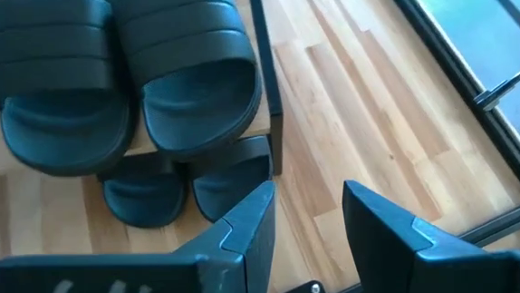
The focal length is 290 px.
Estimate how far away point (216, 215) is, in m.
0.342
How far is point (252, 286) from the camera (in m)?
0.065
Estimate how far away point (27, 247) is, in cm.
34.6
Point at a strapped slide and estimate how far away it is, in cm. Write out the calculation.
Location: (182, 31)
Edge pixels: (135, 79), (250, 46)
Size in the image = sqrt((250 - 135)^2 + (79 - 46)^2) = 120 px
Physical size: about 9.0 cm
Depth = focal length * physical size / size in the image = 290 * 9.0 / 120 = 21.8 cm
